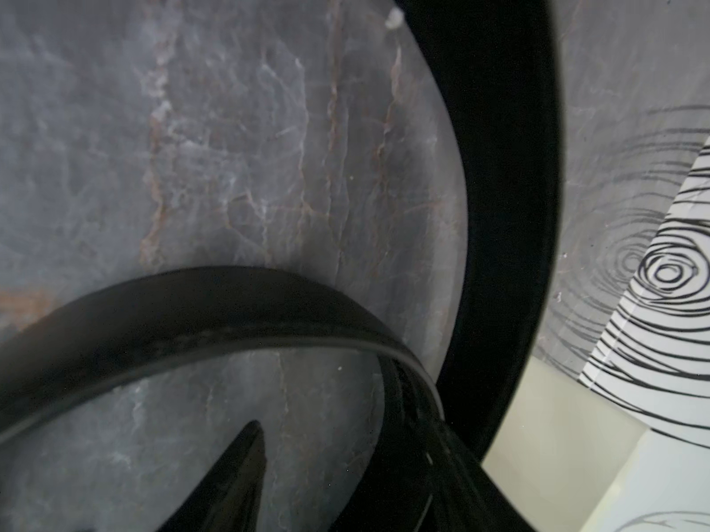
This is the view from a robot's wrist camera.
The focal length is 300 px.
The camera sees the spot at pixel [130, 39] at a depth of 2.6 inches.
The camera sees the spot at pixel [665, 273] at a depth of 13.1 inches.
The camera sees the spot at pixel [290, 373] at a depth of 4.9 inches.
The camera sees the spot at pixel [422, 186] at a depth of 4.9 inches.
The camera sees the spot at pixel [668, 340] at a depth of 12.9 inches.
